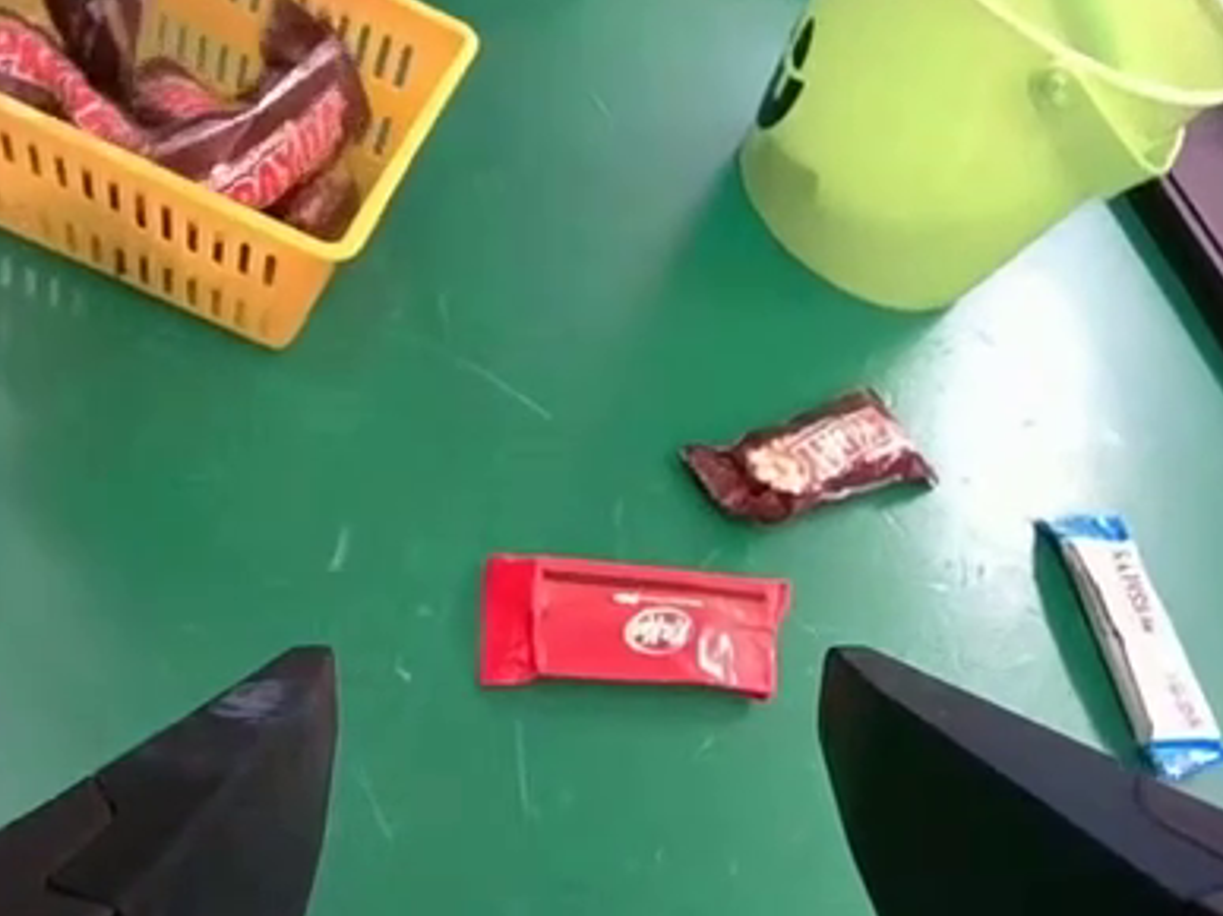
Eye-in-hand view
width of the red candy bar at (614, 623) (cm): 3
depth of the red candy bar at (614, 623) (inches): 11
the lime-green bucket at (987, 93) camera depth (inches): 12
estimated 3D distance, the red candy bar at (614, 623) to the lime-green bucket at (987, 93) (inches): 8
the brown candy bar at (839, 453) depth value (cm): 33
